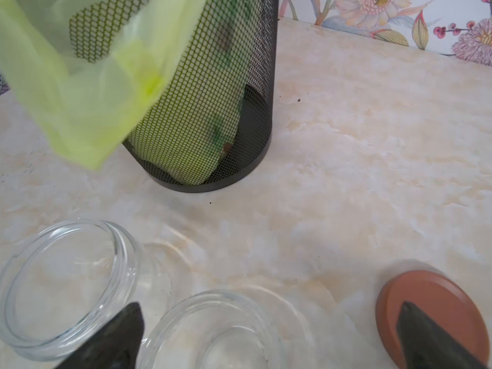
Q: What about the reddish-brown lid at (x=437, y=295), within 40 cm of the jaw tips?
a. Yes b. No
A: a
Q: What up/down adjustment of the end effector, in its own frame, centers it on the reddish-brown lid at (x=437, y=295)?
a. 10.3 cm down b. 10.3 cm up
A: a
